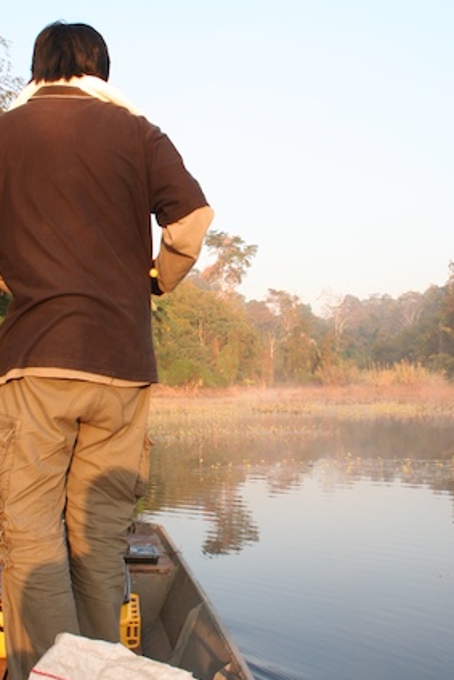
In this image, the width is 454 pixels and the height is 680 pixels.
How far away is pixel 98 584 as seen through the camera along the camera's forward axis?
2.75 meters

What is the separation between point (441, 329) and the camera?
46.6 m

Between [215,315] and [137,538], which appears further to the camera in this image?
[215,315]

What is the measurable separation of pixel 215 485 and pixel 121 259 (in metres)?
8.78

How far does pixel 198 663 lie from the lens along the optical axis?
3.45 metres

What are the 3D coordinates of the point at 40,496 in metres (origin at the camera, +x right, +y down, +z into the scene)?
(-0.48, 0.40, 2.55)

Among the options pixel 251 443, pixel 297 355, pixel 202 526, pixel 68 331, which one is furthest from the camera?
pixel 297 355

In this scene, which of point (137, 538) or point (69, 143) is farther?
point (137, 538)

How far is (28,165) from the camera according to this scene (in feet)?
8.53

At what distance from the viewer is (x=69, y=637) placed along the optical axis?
1807 millimetres

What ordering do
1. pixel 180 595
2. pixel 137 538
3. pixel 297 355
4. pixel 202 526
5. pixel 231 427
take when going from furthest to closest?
1. pixel 297 355
2. pixel 231 427
3. pixel 202 526
4. pixel 137 538
5. pixel 180 595

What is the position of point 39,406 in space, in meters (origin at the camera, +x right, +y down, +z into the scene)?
(-0.48, 0.17, 2.52)

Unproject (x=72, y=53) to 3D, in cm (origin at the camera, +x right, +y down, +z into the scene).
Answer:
(-44, -82, 279)

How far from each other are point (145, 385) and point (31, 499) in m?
0.43

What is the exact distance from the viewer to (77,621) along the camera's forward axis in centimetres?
266

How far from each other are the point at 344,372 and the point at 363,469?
24.1 metres

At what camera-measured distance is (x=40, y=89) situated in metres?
2.76

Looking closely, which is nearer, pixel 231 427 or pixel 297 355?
pixel 231 427

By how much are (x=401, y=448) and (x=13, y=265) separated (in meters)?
13.7

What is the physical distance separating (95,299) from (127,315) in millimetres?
103

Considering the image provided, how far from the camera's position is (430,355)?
52.2 metres

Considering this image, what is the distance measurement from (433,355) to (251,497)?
42.0 metres

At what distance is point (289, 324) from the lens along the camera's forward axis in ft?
192
